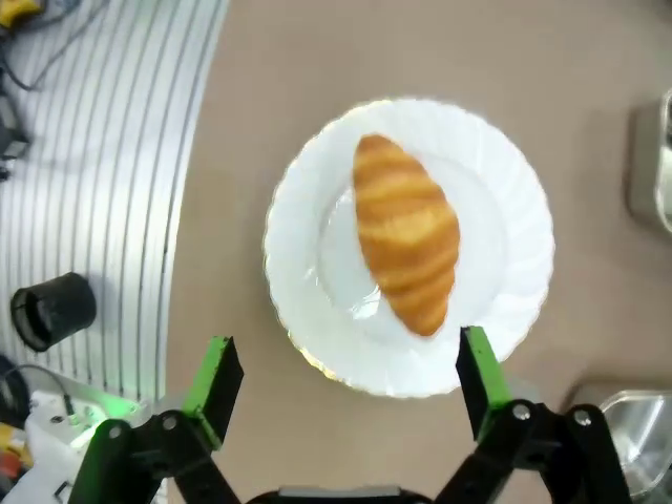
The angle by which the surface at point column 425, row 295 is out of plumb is 69 degrees.
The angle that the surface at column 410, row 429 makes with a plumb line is 90 degrees.
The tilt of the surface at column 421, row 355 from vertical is 82 degrees.
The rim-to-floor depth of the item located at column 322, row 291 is 1 cm.
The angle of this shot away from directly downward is 7 degrees.
